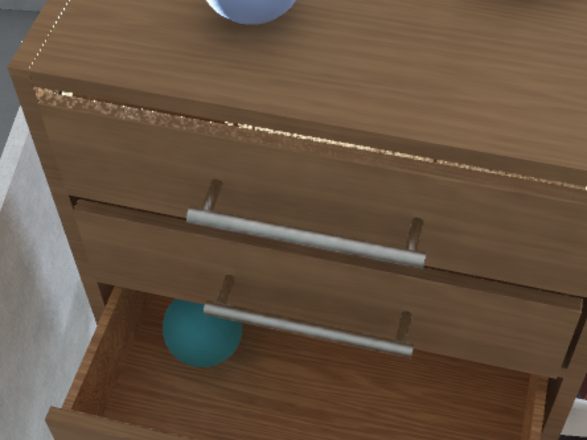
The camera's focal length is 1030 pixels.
depth check: the surface at 459,127 beyond the ball located at 198,334? Reply YES or NO. NO
depth check: the surface at 228,77 beyond the surface at 32,157? Reply YES or NO. NO
depth check: the surface at 220,250 beyond the surface at 452,373? Reply YES or NO. NO
depth check: the surface at 540,303 beyond the surface at 551,423? Reply YES or NO. NO
